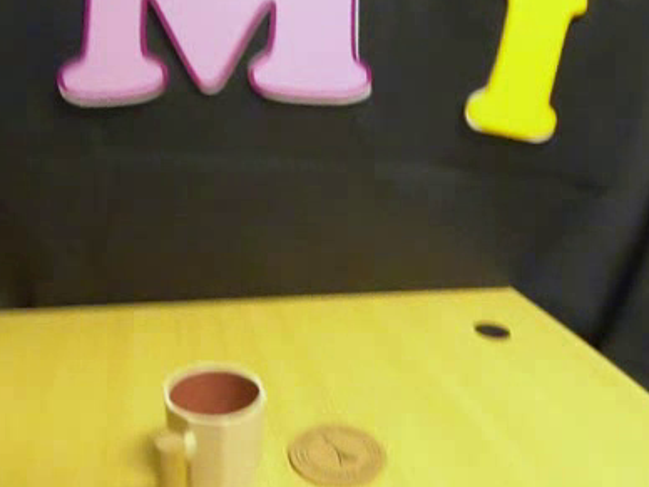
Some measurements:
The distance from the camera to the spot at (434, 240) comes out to 76.2 cm.
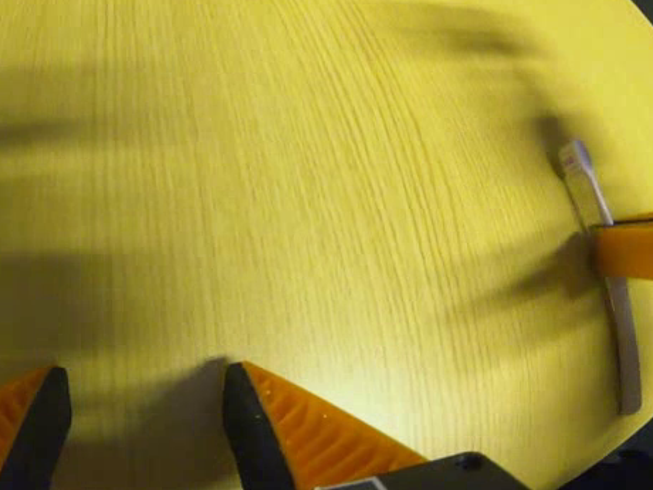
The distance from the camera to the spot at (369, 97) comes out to 22.0 cm.
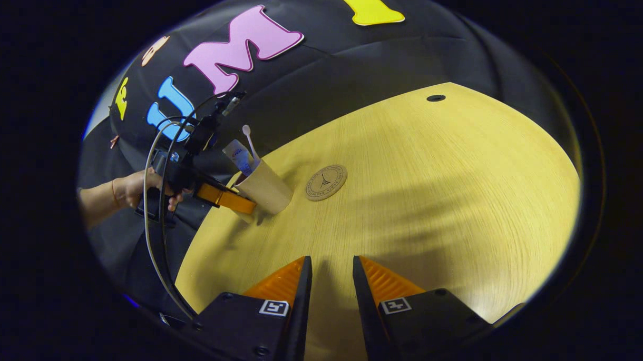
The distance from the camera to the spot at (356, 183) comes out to 25.8 cm.
